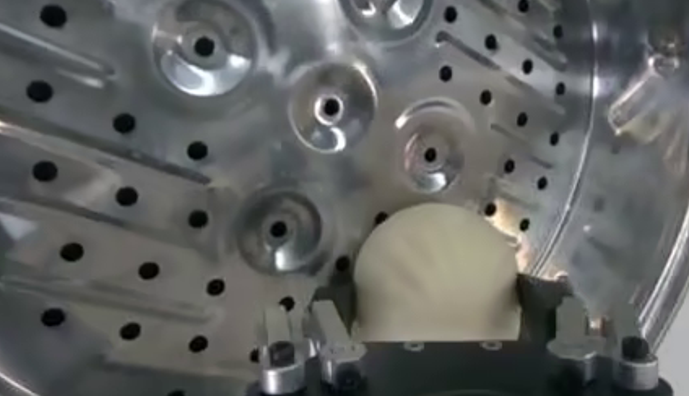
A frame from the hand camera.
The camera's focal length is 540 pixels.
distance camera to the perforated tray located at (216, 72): 7.6 inches
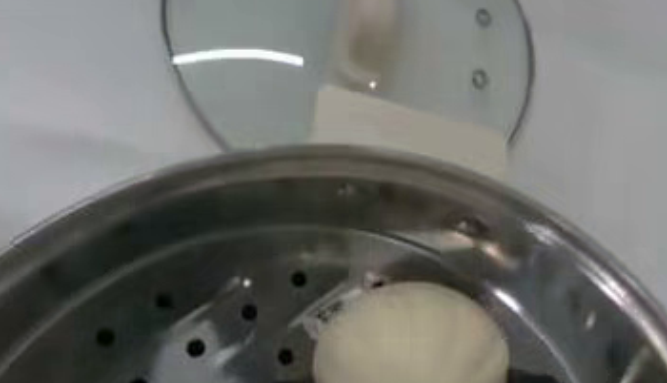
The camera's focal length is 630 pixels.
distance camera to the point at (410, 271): 10.3 inches
